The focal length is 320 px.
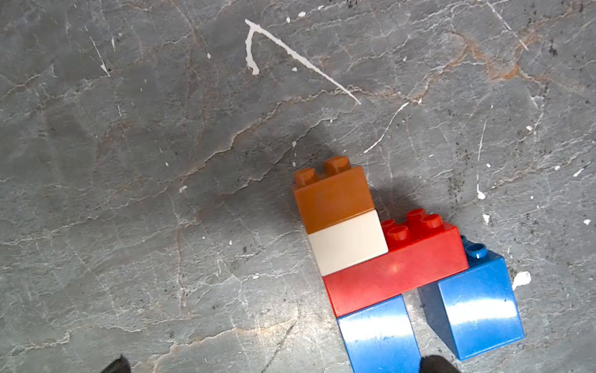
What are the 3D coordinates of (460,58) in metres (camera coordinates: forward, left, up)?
(0.171, -0.080, 0.060)

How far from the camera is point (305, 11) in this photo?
0.539 feet

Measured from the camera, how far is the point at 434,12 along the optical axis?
0.168 m

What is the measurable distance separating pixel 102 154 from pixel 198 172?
1.97 inches

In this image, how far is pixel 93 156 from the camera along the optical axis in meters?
0.163

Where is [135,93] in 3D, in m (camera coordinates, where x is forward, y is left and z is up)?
(0.162, 0.082, 0.044)

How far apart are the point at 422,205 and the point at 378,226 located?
46 millimetres

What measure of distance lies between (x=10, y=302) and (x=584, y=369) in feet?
1.045

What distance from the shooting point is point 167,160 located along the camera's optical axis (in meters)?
0.165

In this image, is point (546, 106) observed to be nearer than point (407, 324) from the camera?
No

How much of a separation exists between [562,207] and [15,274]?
0.293m

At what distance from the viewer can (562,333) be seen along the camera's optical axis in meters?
0.186

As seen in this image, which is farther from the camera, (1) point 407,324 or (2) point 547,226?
(2) point 547,226

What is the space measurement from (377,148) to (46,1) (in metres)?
0.178

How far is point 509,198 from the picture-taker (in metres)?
0.178

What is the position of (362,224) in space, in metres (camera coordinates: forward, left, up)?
(0.142, -0.027, -0.015)

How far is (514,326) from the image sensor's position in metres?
0.150

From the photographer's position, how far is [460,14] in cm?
16.9

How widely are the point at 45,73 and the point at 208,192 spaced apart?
0.098 meters

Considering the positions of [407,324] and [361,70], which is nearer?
[407,324]

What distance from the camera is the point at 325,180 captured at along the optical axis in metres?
0.140
